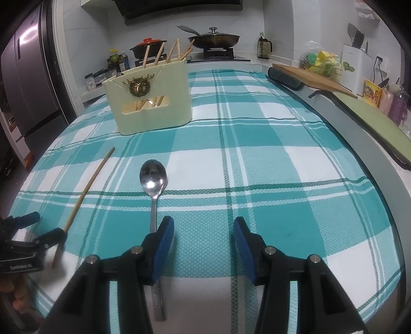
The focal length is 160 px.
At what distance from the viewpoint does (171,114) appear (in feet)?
0.879

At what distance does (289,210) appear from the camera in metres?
0.150

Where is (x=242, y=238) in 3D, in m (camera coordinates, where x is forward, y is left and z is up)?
(0.098, -0.027, -0.040)

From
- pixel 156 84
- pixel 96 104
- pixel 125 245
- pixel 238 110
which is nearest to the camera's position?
pixel 125 245

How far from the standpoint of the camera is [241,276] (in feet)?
0.370

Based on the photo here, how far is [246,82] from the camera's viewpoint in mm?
490

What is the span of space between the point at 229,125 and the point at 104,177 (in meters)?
0.231

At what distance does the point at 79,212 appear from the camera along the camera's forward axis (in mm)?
169

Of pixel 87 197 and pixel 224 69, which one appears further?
pixel 224 69

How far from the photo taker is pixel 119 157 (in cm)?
24.3

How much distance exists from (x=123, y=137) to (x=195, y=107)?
6.87 inches

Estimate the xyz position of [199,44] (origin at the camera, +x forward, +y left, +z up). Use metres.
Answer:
(0.683, 0.019, 0.784)

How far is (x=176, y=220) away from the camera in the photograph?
158 millimetres

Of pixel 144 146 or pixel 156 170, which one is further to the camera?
pixel 144 146

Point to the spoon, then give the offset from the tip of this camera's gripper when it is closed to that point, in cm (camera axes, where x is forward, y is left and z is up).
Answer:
[153, 180], offset (5.1, 5.8, 3.4)

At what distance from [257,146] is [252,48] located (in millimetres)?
1240

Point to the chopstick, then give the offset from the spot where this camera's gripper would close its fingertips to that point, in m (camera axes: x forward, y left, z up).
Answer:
(82, 195), offset (0.059, 0.183, 0.009)

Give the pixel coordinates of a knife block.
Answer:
(357, 64)

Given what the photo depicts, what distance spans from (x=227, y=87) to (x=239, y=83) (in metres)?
0.080

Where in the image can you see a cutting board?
[308,74]

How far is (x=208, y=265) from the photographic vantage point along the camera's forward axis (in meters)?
0.124

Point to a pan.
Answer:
[213,38]

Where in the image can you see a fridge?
(28, 76)
